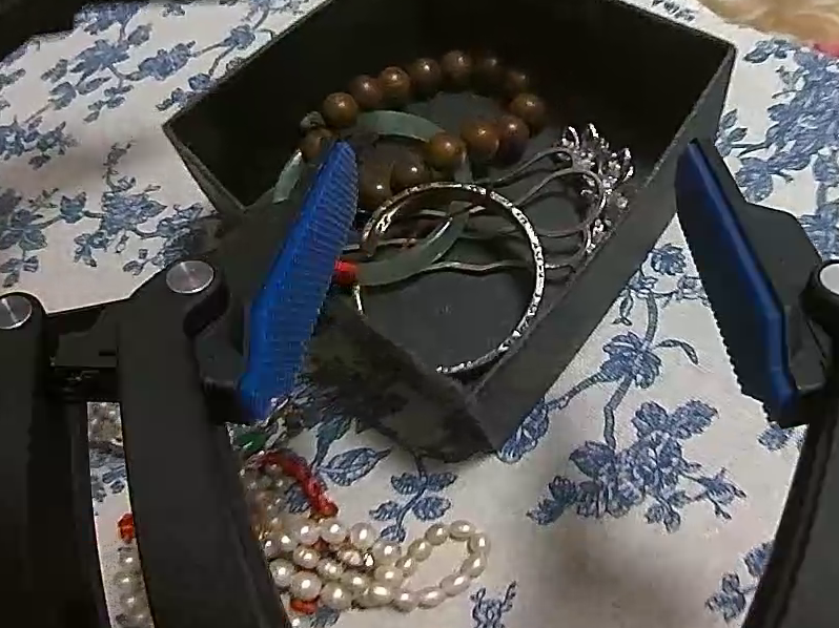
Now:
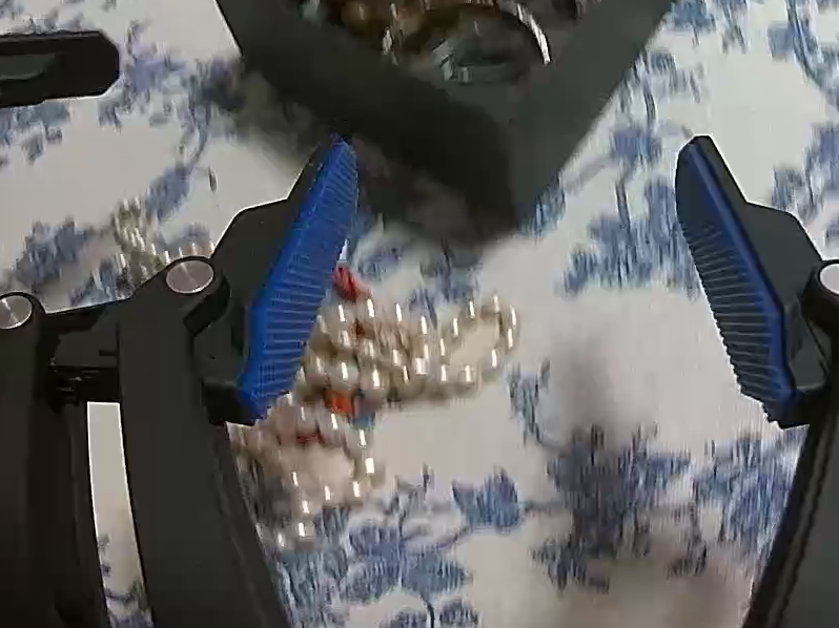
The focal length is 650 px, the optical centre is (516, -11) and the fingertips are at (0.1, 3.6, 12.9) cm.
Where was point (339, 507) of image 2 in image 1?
out of view
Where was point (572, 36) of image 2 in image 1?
[572, 257]
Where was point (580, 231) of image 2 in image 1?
[561, 461]
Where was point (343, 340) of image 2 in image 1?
[304, 558]
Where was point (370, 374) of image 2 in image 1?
[331, 588]
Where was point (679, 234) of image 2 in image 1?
[667, 465]
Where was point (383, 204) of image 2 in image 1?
[357, 409]
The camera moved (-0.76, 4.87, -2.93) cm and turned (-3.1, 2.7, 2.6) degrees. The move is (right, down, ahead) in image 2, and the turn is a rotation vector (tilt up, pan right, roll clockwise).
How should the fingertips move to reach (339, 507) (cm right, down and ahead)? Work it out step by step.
Same point in image 1: out of view, so can't triangulate
Depth ≈ 12.0 cm
Right of the camera ≈ -4.4 cm
Down from the camera ≈ 13.1 cm
Offset = (right, down, depth) − fingertips = (-4.4, 13.1, 12.0) − (0.1, 3.6, 12.9) = (-4.5, 9.5, -0.9) cm
Is that point where the fingertips would close? no
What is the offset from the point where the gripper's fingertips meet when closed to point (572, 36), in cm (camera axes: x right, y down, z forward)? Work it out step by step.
Same point in image 1: (572, 257)
Lens distortion: too large to triangulate
Depth ≈ 16.3 cm
Right of the camera = (x − centre x) × depth ÷ focal length = (572 − 516) × 16.3 ÷ 650 = 1.4 cm
Down from the camera = (y − centre y) × depth ÷ focal length = (36 − (-11)) × 16.3 ÷ 650 = 1.2 cm
Offset = (right, down, depth) − fingertips = (1.4, 1.2, 16.3) − (0.1, 3.6, 12.9) = (1.3, -2.4, 3.4) cm
Is that point where the fingertips would close? no
